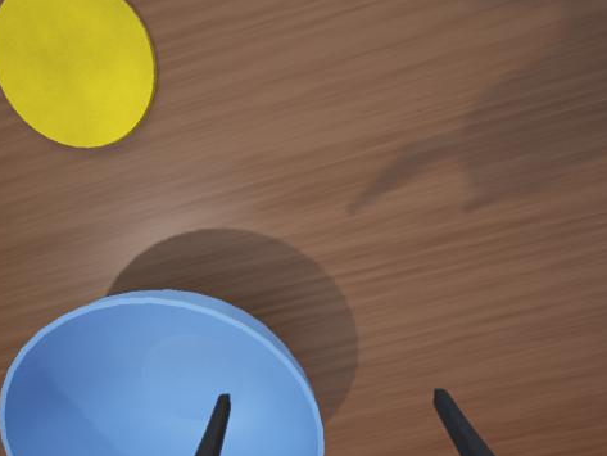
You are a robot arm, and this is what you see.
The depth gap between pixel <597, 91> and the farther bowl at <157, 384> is 3.9 cm.
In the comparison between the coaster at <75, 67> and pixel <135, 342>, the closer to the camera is the coaster at <75, 67>.
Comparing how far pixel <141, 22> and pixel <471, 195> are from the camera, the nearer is pixel <141, 22>.
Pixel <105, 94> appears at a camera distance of 17.8 cm.
